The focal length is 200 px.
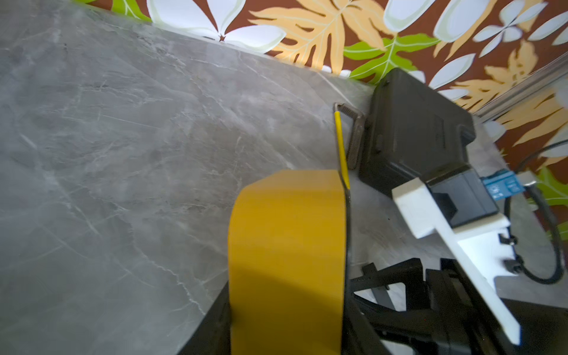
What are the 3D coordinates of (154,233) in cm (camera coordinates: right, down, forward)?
(-13.0, 5.5, 20.2)

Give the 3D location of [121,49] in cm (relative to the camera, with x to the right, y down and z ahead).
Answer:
(-22.6, -16.6, 27.8)

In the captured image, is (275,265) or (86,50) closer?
(275,265)

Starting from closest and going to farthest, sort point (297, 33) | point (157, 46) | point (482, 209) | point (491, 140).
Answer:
1. point (482, 209)
2. point (157, 46)
3. point (297, 33)
4. point (491, 140)

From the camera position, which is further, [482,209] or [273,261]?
[482,209]

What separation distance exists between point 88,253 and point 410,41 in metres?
0.580

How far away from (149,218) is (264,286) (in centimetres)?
19.2

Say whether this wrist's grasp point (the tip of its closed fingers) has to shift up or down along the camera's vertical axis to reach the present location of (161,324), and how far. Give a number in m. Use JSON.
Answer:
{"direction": "down", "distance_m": 0.073}

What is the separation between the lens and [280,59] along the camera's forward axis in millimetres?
382

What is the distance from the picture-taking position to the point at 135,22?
0.305m

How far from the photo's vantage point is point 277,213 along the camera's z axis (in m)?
0.068

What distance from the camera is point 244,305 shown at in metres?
0.068

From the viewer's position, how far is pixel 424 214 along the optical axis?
12.6 cm

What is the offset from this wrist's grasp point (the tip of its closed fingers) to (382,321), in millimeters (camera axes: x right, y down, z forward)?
(65, 39, 34)

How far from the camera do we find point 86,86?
24.2cm

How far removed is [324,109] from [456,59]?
0.343 m

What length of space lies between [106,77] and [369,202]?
394 mm

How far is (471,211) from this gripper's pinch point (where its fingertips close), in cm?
11.5

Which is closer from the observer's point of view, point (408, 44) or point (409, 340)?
point (409, 340)

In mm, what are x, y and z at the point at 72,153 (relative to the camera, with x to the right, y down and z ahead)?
(-220, -21, 208)

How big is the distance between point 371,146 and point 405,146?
44 mm

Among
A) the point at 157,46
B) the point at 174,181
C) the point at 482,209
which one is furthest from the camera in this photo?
the point at 157,46

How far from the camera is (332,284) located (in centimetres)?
6.1

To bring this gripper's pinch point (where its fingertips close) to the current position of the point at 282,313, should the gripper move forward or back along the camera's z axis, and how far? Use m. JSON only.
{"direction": "back", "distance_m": 0.029}

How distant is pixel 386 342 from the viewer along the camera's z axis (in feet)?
0.194

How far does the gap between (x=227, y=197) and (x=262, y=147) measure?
8.6 centimetres

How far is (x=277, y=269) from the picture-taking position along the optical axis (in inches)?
2.55
